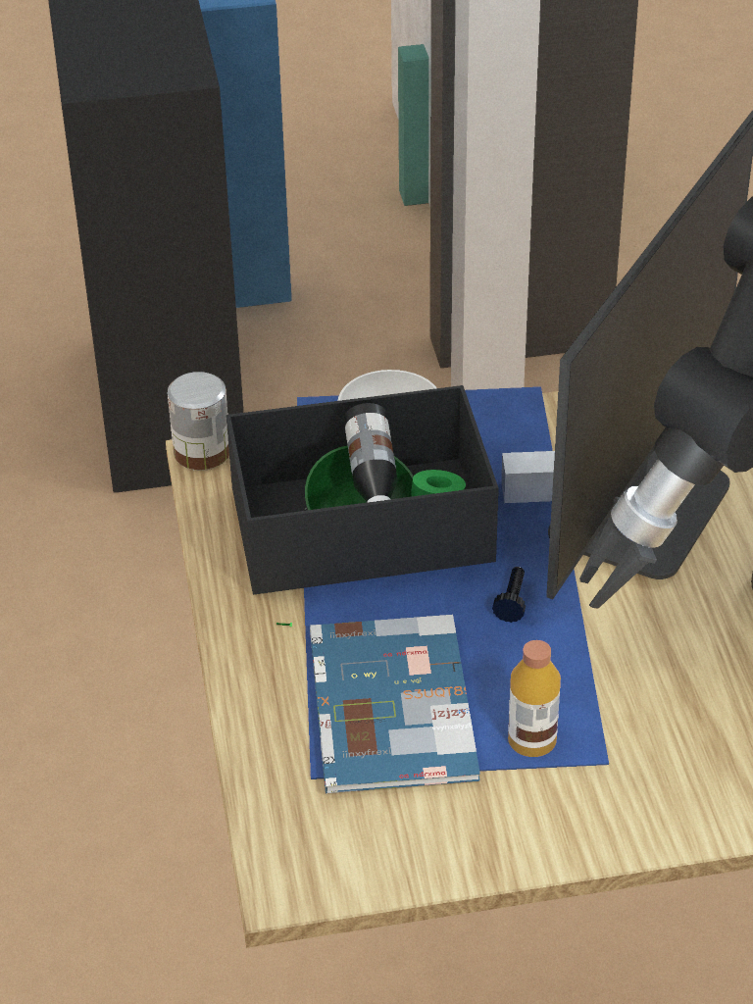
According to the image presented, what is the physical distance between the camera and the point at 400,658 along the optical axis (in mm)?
2354

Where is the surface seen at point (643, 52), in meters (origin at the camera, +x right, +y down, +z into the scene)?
(0.690, -1.161, 5.258)

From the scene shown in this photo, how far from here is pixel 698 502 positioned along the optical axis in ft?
8.371

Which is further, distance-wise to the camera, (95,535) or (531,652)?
(95,535)

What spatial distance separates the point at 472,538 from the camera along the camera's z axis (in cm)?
245.7

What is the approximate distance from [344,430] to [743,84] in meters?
2.902

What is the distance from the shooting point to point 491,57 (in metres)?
3.535

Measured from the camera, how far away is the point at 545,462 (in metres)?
2.554

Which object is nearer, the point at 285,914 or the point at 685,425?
the point at 685,425

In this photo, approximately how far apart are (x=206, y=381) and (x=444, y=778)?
0.653m

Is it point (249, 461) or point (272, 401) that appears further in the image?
point (272, 401)

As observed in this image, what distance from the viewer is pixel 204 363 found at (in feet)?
12.541

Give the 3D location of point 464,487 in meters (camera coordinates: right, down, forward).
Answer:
(0.107, -0.017, 2.480)

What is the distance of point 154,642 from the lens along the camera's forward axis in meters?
3.687

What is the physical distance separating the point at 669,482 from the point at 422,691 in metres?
0.450

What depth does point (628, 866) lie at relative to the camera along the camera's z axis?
84.34 inches

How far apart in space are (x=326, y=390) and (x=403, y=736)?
2029 millimetres
